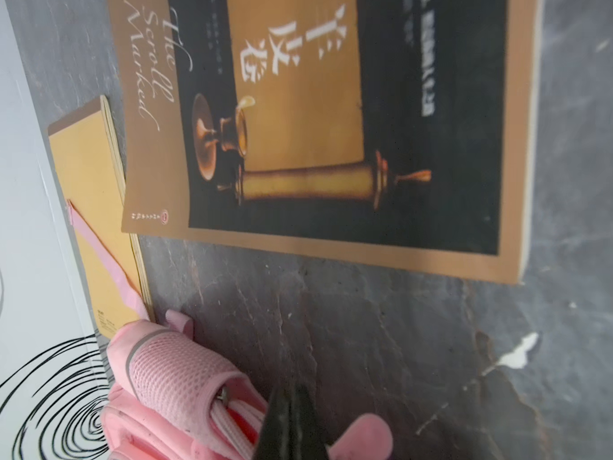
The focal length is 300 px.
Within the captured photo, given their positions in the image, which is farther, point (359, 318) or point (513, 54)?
point (359, 318)

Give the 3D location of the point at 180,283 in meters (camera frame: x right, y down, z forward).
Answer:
(-0.101, 0.040, 0.236)

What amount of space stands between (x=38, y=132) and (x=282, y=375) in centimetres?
48.1

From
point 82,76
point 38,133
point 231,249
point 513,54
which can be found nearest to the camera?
point 513,54

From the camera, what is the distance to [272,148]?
0.124 metres

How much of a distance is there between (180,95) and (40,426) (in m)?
0.571

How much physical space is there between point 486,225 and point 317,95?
6.6cm

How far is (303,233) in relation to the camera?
0.121m

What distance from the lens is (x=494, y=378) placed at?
109mm

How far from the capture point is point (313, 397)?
0.556 feet

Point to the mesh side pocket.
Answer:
(171, 381)

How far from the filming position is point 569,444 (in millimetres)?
100

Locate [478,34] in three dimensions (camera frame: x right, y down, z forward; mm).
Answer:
(42, -45, 76)

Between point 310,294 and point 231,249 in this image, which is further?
point 231,249

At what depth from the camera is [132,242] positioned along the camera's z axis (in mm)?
268

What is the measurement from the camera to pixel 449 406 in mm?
121

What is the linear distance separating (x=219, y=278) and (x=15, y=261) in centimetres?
40.8

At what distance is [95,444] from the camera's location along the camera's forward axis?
503mm
